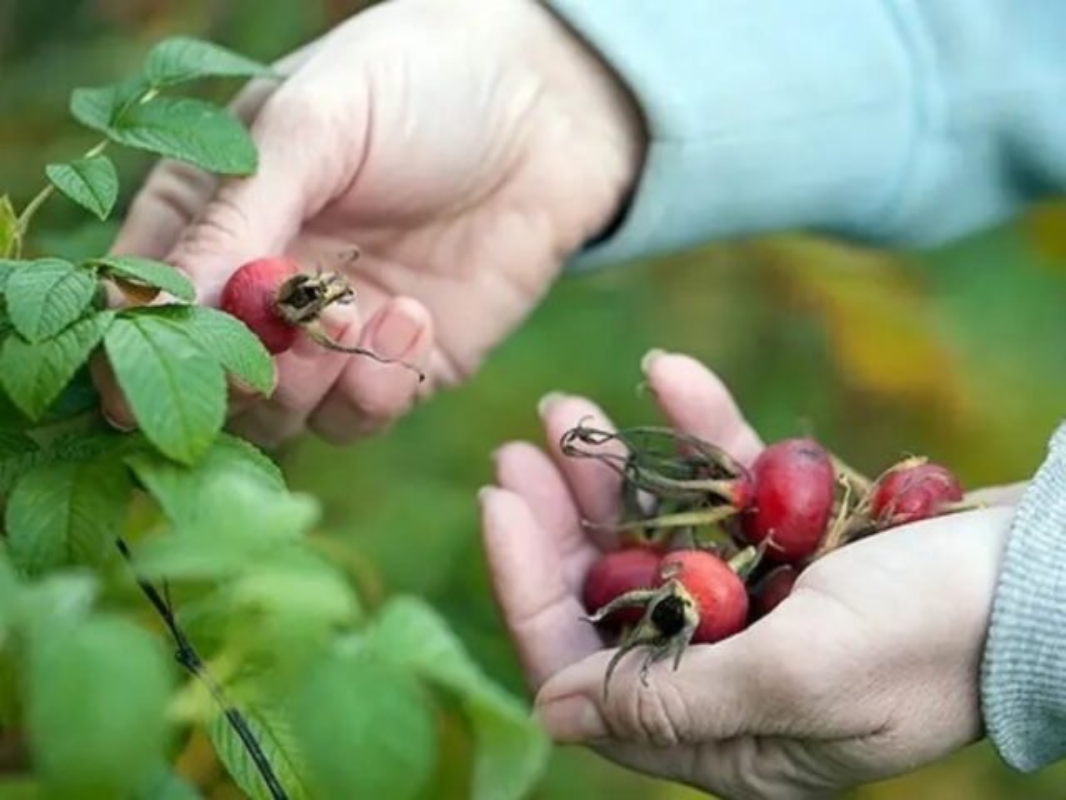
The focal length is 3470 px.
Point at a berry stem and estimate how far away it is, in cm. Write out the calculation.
Position in the image: (670, 520)
Endpoints: (587, 527), (735, 514)
Size in the image = √((735 - 587)² + (527 - 514)²) = 149 px
True size ≈ 4.4 cm
Depth = focal length · true size / size in the image = 3470 · 4.4 / 149 = 102.5 cm
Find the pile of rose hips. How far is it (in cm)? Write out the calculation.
Position in the image: (732, 529)
Endpoints: (588, 572), (951, 475)
Size in the image = √((951 - 588)² + (572 - 475)²) = 376 px
True size ≈ 11.0 cm
Depth = focal length · true size / size in the image = 3470 · 11.0 / 376 = 101.5 cm
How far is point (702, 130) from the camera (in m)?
1.229
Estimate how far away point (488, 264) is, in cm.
120.0
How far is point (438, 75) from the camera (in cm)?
113.4
